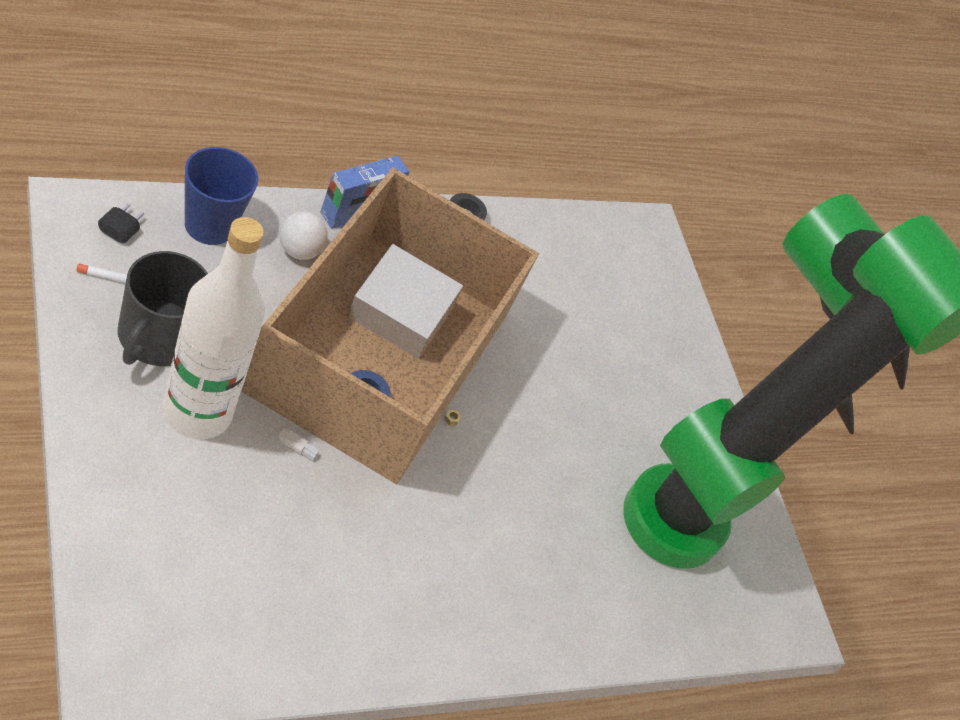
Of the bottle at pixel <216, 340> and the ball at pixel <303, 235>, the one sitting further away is the ball.
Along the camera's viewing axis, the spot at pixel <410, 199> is 168 cm out.
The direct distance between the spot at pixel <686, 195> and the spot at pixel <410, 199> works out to 185 cm.
